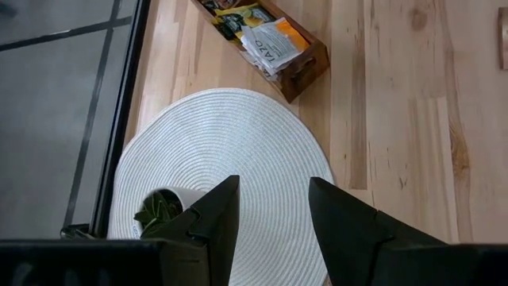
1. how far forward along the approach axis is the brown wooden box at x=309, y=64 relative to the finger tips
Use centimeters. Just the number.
25.1
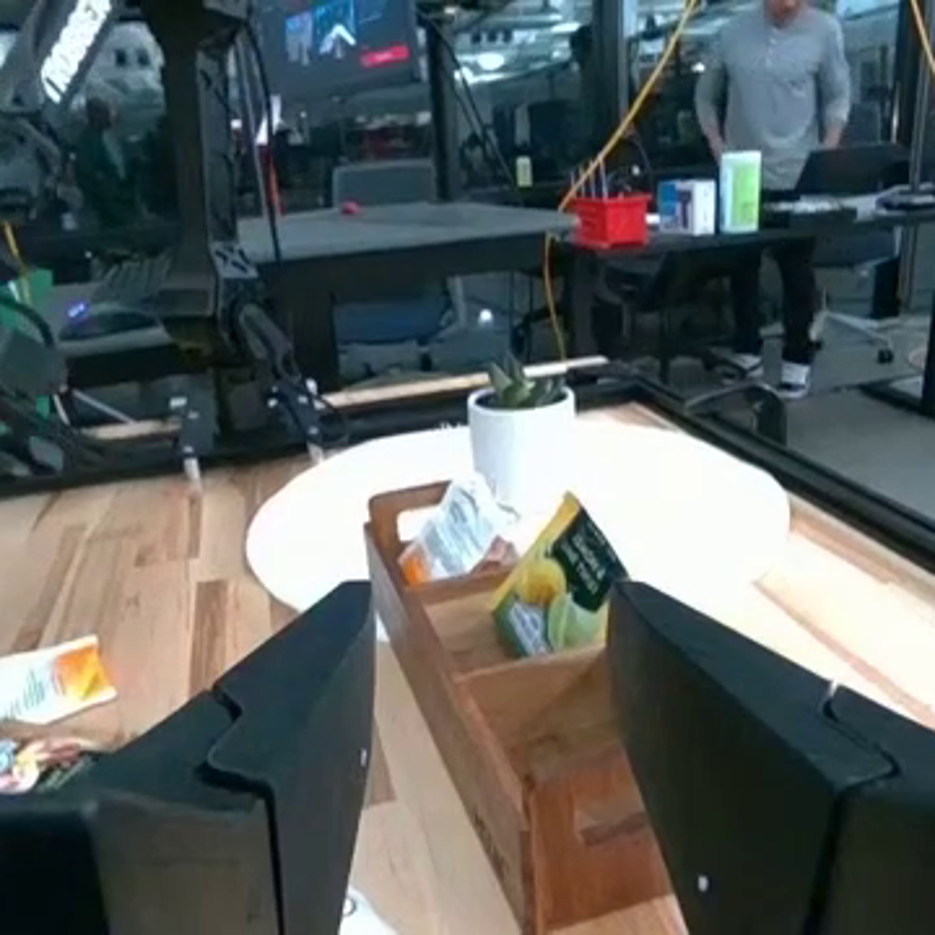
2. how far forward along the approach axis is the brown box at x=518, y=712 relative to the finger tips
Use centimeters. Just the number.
19.1
